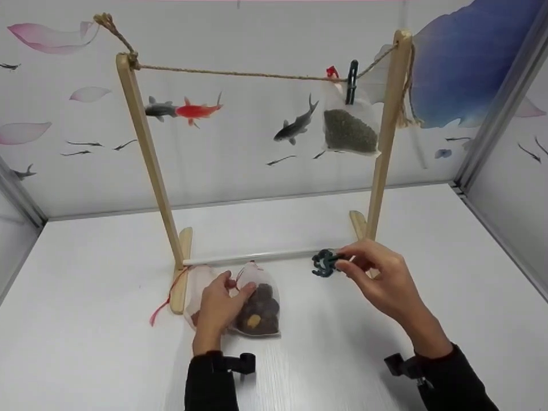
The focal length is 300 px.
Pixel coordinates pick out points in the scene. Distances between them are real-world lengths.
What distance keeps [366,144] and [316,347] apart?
368 mm

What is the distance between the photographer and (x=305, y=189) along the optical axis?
2.803 feet

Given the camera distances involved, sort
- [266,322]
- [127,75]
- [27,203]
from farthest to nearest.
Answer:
[27,203] > [266,322] > [127,75]

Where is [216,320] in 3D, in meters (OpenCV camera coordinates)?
(-0.098, 0.193, 0.504)

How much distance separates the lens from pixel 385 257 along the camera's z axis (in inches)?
16.94

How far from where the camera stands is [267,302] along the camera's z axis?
0.602 meters

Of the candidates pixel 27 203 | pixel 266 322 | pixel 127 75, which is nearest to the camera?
pixel 127 75

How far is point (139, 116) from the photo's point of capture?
0.385m

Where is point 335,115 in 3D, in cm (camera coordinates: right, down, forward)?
(8.9, -13.1, 44.9)

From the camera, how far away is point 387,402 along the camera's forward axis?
0.499 m

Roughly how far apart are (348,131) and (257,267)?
33.6 cm

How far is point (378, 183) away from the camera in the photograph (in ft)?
1.794

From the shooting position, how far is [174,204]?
839 mm

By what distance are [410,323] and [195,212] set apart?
57.7 centimetres

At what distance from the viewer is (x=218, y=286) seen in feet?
1.854

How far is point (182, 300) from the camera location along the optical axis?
24.07 inches

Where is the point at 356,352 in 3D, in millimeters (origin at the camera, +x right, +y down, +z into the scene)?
(146, 261, 554)

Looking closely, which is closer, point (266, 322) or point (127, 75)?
point (127, 75)

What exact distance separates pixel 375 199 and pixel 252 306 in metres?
0.309

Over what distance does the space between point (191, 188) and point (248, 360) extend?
0.481 meters

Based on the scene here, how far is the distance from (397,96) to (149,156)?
357 millimetres
